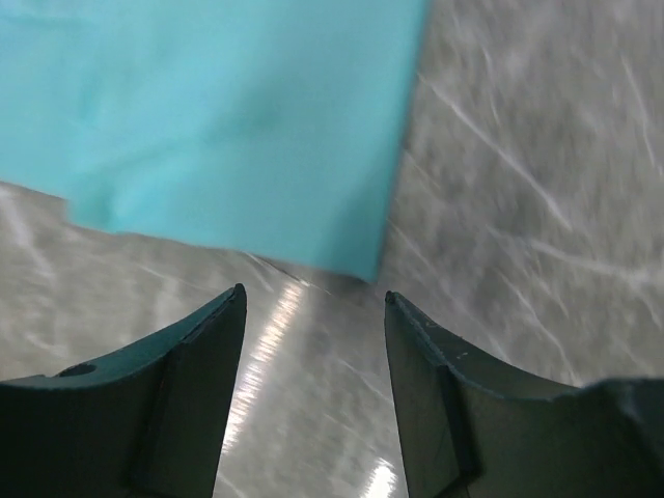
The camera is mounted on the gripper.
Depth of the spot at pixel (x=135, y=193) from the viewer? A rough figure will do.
roughly 252 mm
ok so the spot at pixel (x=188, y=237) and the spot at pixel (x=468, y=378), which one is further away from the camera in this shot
the spot at pixel (x=188, y=237)
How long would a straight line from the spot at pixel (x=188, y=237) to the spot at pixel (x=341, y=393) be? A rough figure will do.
roughly 135 mm
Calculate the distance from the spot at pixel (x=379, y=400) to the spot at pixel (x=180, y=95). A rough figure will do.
roughly 219 mm
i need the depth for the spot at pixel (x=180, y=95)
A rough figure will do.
roughly 244 mm
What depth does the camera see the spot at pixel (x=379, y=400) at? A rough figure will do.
roughly 241 mm
